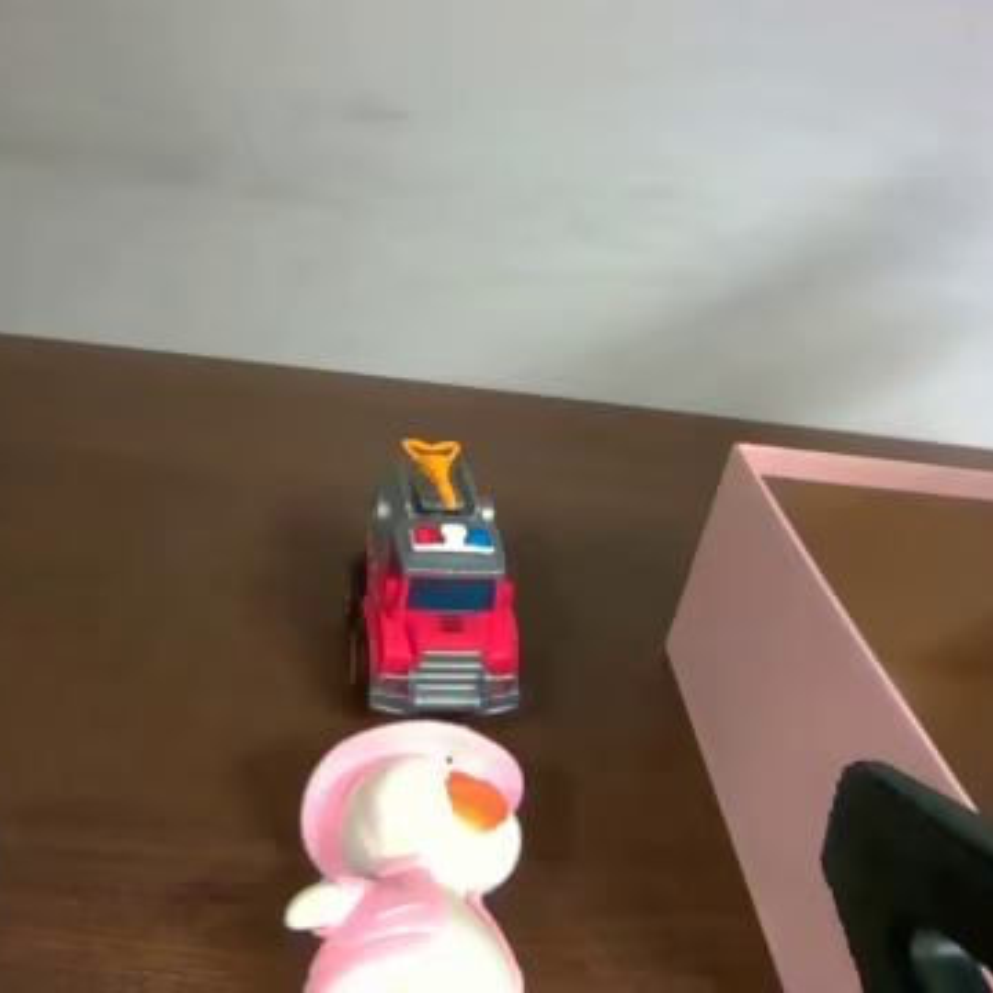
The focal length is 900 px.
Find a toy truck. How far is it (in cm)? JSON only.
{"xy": [428, 591], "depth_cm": 31.4}
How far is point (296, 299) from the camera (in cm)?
60.6
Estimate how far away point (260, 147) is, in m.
0.558
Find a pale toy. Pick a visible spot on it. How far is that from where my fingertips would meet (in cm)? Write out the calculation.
Where the fingertips would meet: pixel (400, 815), depth ≈ 9.5 cm
Pale toy: pixel (417, 784), depth ≈ 25.2 cm
Ahead = object depth − fingertip depth = 25.2 − 9.5 = 15.7 cm
Right of the fingertips ≈ 0.3 cm
Down from the fingertips ≈ 4.7 cm
Straight-line distance = √(ahead² + right² + down²) = √(15.7² + 0.3² + 4.7²) = 16.4 cm
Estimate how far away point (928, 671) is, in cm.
40.0
